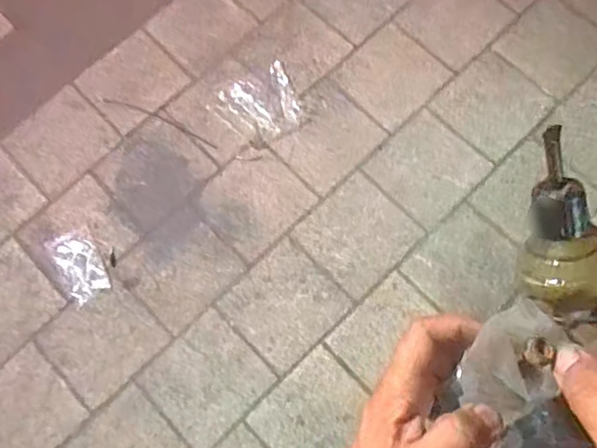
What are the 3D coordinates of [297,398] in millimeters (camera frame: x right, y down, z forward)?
(-3, 400, 1318)

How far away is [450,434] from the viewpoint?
0.31 meters

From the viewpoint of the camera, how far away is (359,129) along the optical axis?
147.4cm

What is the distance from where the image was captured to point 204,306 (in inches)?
53.70

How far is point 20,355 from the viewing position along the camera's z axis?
1395mm

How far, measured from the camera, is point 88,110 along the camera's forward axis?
1531 millimetres

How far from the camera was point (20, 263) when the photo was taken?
1.47 metres

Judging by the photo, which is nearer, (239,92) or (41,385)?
(41,385)

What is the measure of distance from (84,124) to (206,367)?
71.2 centimetres

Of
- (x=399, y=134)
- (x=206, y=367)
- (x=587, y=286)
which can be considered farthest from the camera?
(x=399, y=134)

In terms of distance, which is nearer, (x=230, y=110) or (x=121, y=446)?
(x=121, y=446)

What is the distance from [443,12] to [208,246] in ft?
2.93

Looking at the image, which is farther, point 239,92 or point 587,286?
point 239,92

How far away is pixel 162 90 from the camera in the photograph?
1536 millimetres

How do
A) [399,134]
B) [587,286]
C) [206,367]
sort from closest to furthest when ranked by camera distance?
[587,286]
[206,367]
[399,134]

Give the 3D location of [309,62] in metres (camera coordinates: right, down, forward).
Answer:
(0.030, -0.430, 1.529)

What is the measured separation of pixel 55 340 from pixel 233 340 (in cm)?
42.9

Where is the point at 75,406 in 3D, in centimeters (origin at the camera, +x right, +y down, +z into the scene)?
(-50.9, 41.8, 134.1)

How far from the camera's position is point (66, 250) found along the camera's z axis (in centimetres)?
144.2

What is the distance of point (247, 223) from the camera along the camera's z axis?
142.1 centimetres

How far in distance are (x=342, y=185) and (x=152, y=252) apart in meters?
0.50

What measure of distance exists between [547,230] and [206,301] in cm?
112.1

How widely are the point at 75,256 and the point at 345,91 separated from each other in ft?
2.62
